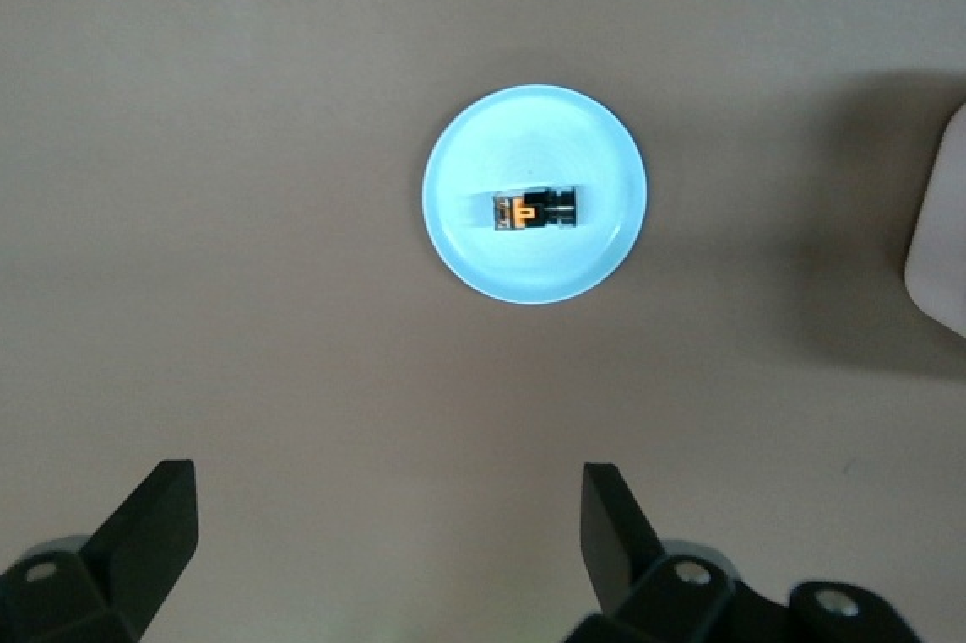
> gripper to the light blue plate seen at <529, 135>: go left or go right?
right
> If the hand keeps moving straight where it points, how far until the fingertips are level with the light blue plate seen at <529, 135> in cm? Roughly is fine.
40
